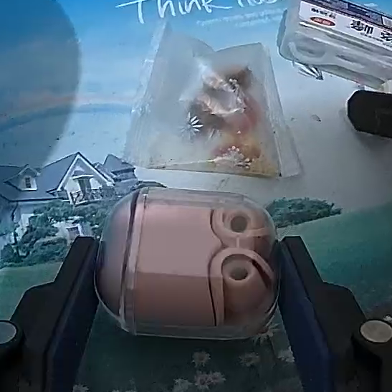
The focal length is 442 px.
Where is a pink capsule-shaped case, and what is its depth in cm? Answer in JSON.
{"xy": [175, 271], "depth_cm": 10.2}
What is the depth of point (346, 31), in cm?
21.8
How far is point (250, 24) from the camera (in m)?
0.255
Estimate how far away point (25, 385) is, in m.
0.066
